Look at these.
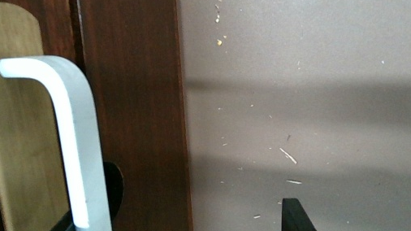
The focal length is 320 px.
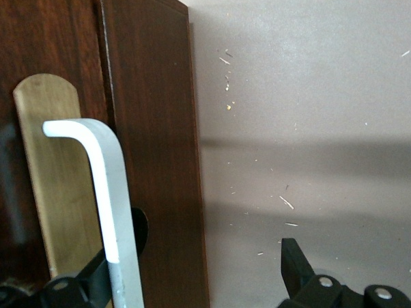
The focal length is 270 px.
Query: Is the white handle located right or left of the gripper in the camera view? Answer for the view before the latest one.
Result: left
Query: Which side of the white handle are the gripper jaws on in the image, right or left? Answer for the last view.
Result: right
